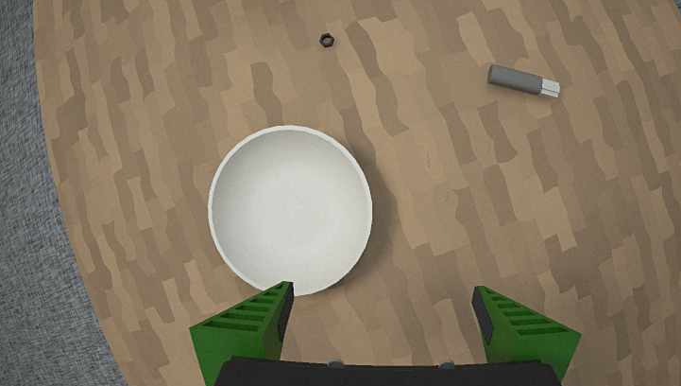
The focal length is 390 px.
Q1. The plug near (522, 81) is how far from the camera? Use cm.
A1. about 25.5 cm

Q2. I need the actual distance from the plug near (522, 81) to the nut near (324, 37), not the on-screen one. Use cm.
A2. about 15.1 cm

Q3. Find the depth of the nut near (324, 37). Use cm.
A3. about 28.3 cm

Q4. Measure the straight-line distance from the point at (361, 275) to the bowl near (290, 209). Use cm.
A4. about 7.1 cm

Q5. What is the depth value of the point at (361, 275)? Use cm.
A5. about 28.5 cm

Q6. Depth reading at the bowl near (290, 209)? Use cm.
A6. about 28.6 cm

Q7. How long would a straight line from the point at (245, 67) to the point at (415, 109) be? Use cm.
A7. about 13.6 cm

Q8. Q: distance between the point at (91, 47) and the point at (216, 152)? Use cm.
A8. about 18.4 cm

